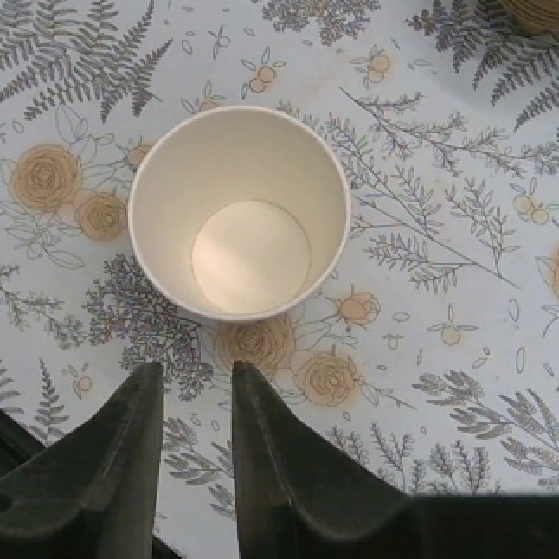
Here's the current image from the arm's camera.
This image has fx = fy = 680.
how far ahead of the gripper tips is the tan cup along its axis
Reply in plain English.
=> I'd say 0.186 m.
how far left-right is the tan cup relative to the hand
Reply in plain English.
=> I'd say 0.021 m to the right.
